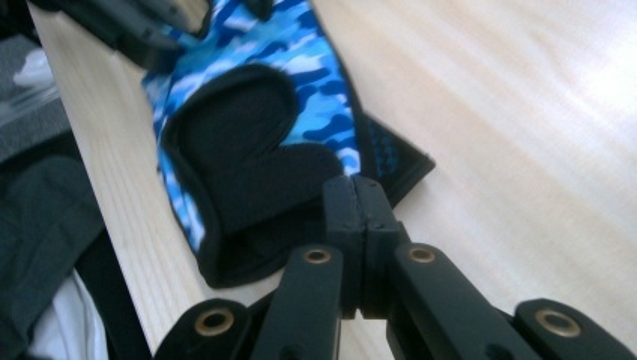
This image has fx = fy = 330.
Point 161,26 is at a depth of 13.1 centimetres.
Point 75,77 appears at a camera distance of 21.3 centimetres.
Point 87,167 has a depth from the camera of 17.9 centimetres.
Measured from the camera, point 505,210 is 14.8 centimetres away.
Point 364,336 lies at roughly 12.9 centimetres from the camera.
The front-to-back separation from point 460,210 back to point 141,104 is 4.7 centimetres.
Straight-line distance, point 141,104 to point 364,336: 17.8 centimetres.
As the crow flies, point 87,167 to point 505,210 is 21.6 centimetres.
